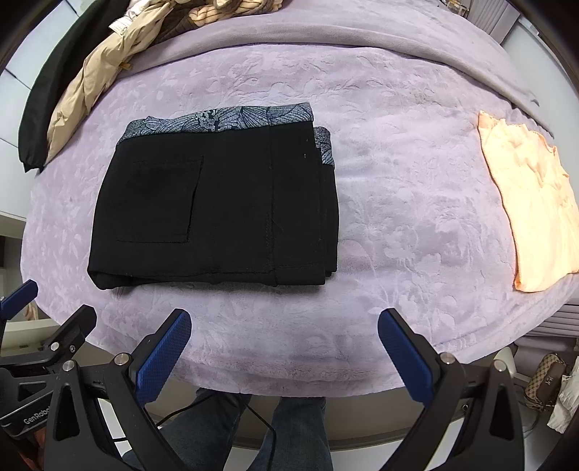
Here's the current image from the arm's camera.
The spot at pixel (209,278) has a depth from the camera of 18.2 centimeters.
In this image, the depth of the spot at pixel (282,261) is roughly 17.7 centimeters.
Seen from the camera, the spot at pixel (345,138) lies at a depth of 24.1 centimeters.
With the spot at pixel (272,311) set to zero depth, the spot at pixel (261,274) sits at -3.3 centimeters.
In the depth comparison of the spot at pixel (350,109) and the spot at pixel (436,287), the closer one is the spot at pixel (436,287).
